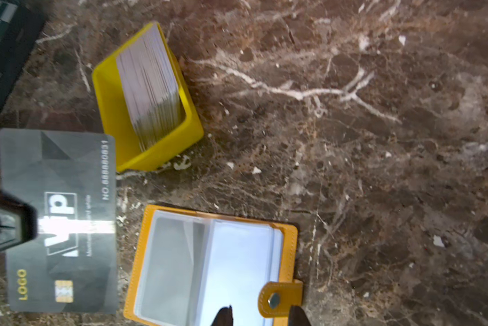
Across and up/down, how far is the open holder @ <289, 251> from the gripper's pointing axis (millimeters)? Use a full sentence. To center the open holder @ <289, 251> on the tool axis, the gripper moves 27 millimeters to the right and 44 millimeters down.
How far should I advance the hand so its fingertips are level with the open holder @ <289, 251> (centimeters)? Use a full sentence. Projected onto the approach axis, the distance from the fingertips to the open holder @ <289, 251> comes to 8.8 centimeters.
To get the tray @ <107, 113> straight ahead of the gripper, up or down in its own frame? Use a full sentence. To aim directly at the tray @ <107, 113>, the end effector must shift, in its own frame, up.
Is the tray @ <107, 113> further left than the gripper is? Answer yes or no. yes
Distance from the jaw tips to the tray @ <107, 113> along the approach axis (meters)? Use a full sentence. The forward distance from the fingertips along the approach axis to the tray @ <107, 113> is 0.195 meters.
